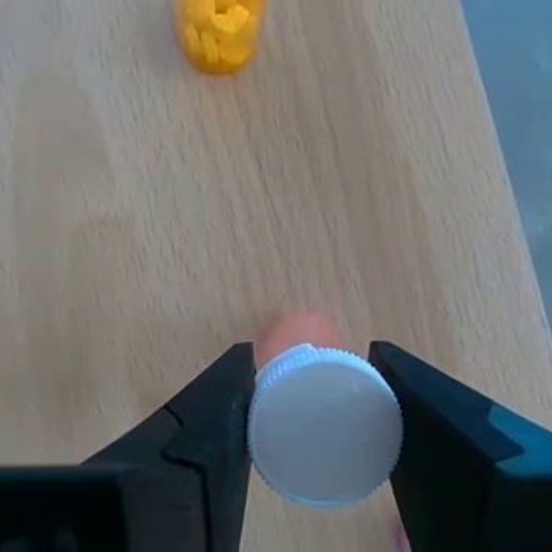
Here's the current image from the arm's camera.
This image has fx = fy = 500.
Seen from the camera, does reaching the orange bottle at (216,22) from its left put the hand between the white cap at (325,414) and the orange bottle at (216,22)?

no

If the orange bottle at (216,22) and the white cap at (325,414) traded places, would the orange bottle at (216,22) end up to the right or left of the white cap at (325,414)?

right

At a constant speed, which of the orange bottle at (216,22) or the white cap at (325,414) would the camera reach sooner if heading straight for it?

the white cap

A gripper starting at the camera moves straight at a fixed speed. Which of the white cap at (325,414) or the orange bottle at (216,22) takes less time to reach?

the white cap

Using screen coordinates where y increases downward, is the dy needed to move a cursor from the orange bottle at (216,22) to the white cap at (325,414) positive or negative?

positive

